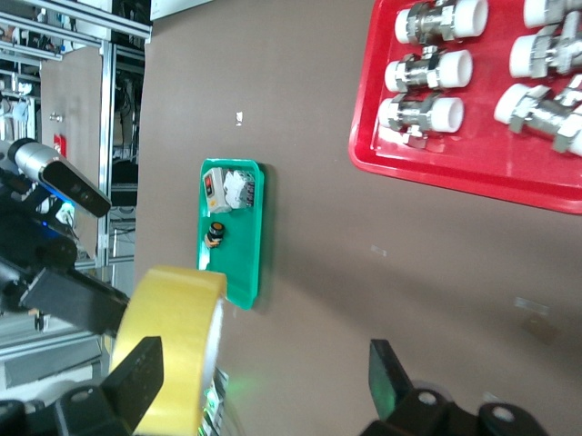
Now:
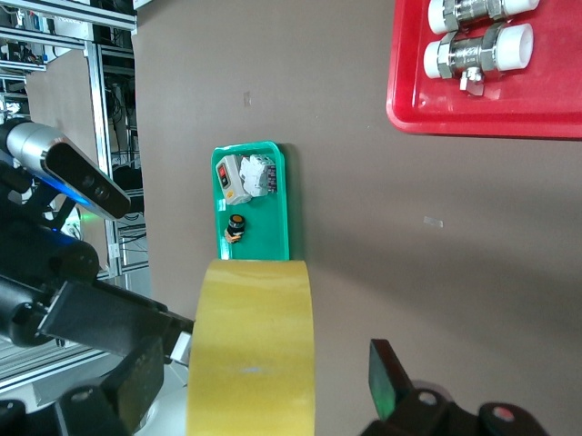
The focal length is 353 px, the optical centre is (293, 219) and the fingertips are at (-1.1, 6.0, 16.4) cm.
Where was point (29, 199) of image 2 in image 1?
[27, 198]
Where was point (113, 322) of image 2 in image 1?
[77, 303]
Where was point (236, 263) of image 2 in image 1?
[173, 267]
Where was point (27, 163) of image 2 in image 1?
[28, 173]
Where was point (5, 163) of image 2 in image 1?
[11, 172]
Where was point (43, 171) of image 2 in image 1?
[39, 180]
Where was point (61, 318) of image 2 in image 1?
[38, 294]
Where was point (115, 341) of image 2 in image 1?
[77, 317]
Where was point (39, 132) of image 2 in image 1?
[41, 151]
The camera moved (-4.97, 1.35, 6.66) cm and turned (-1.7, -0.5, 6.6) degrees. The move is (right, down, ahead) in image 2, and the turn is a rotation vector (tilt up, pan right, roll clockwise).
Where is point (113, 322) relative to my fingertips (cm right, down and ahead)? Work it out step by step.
Match in image 1: (77, 303)
Lens distortion: small
Without the rotation = (77, 303) rotated by (1.7, 0.5, -6.6) degrees = (93, 315)
Disparity in x = 93 − 113 = -20 px
Pixels from centre = 93 − 293 = -200 px
Depth = (focal length × move right − pixels from centre × move ahead) ÷ disparity = (353 × (-4.97) − (-200) × 6.66) ÷ (-20) = (-1754.41 − (-1332)) ÷ (-20) = -422.41 ÷ (-20) = 21.1 cm
Right of the camera = (x − centre x) × depth ÷ focal length = (113 − 293) × 21.1 ÷ 353 = -10.8 cm
Down from the camera = (y − centre y) × depth ÷ focal length = (322 − 219) × 21.1 ÷ 353 = 6.2 cm
Offset = (right, down, depth) − fingertips = (-10.8, 6.2, 21.1) − (-1.1, 6.0, 16.4) = (-9.7, 0.2, 4.7) cm
Between the fingers? no
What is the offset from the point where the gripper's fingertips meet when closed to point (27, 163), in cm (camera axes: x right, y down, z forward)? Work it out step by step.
Match in image 1: (28, 173)
Lens distortion: small
Without the rotation = (28, 173) rotated by (1.7, 0.5, -6.6) degrees = (28, 193)
Disparity in y = 193 − 163 = 30 px
Pixels from centre = 193 − 219 = -26 px
Depth = (focal length × move down − pixels from centre × move ahead) ÷ disparity = (353 × 1.35 − (-26) × 6.66) ÷ 30 = (476.55 − (-173.16)) ÷ 30 = 649.71 ÷ 30 = 21.7 cm
Right of the camera ≈ -16.5 cm
Down from the camera ≈ -3.5 cm
Offset = (right, down, depth) − fingertips = (-16.5, -3.5, 21.7) − (-1.1, 6.0, 16.4) = (-15.4, -9.5, 5.3) cm
Between the fingers? no
